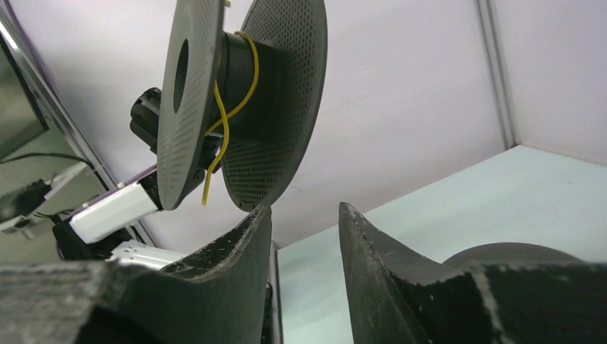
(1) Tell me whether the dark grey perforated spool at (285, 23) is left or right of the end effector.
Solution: left
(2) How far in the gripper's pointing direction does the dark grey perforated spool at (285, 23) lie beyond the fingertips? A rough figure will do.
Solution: 15 centimetres
